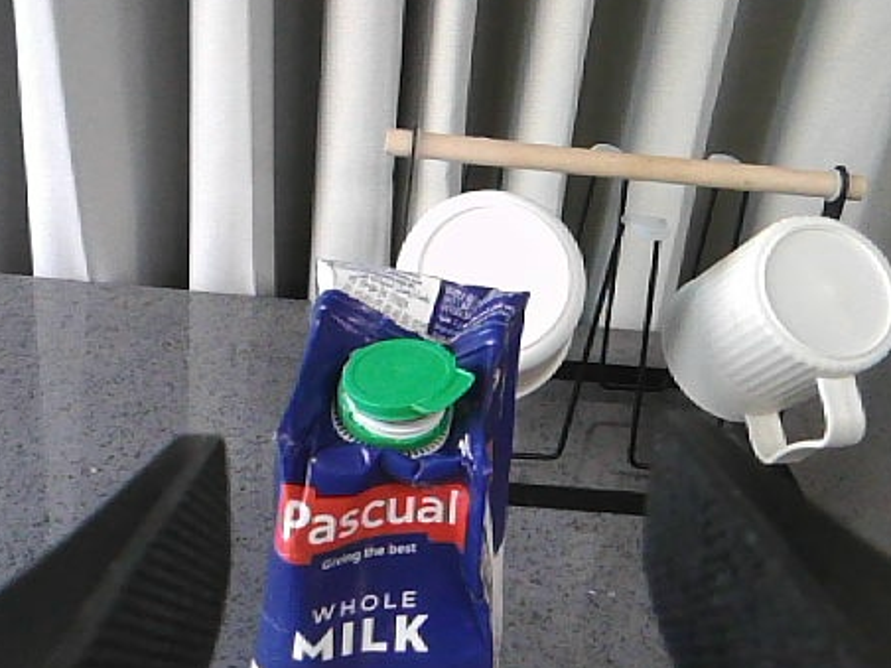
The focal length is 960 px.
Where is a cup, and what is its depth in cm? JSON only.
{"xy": [779, 326], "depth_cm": 42.7}
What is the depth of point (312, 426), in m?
0.245
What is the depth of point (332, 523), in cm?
24.0
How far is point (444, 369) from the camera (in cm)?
25.0
